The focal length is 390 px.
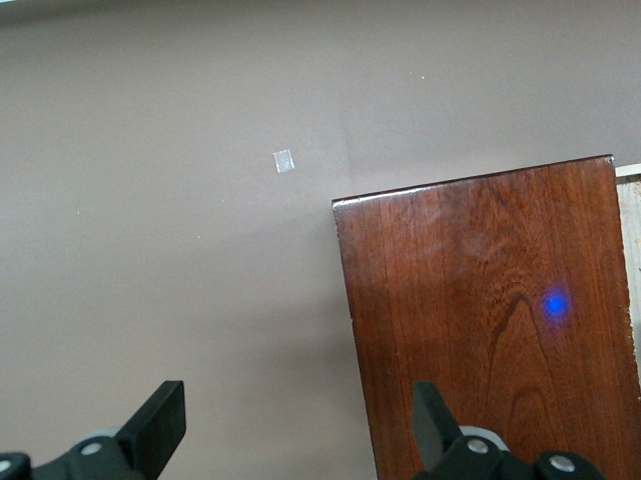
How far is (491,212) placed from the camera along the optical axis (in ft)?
1.143

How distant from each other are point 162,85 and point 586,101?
1.967ft

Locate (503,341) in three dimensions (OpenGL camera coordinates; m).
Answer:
(0.166, -0.090, -0.356)

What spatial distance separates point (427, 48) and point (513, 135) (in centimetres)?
17.3

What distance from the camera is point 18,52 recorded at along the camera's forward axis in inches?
21.70

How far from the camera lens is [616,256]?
1.146 ft

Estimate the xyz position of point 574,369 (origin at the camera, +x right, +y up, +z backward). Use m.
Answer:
(0.233, -0.117, -0.357)

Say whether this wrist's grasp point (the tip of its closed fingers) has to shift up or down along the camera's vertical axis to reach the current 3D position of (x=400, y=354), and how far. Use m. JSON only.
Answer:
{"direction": "down", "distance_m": 0.040}

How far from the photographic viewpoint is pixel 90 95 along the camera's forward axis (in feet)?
1.814

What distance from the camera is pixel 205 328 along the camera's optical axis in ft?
1.878

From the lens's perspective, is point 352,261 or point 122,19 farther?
point 122,19

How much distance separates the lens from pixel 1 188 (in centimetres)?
56.5

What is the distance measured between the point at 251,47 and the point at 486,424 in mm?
546

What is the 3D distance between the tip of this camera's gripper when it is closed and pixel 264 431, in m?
0.477

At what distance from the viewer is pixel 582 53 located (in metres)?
0.536

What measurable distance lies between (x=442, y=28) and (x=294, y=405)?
0.583 metres

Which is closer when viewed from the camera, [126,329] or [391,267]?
[391,267]

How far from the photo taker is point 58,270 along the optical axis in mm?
571

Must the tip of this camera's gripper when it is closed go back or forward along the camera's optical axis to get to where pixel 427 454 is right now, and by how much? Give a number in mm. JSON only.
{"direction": "back", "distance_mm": 35}

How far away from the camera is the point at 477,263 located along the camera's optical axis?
352 mm

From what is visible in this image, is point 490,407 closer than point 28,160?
Yes

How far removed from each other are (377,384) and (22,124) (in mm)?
607

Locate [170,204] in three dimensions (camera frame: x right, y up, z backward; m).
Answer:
(-0.222, 0.058, -0.561)

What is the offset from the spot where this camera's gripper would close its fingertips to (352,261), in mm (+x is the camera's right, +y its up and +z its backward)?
(36, 47, -188)

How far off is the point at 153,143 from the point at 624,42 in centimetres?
67.4
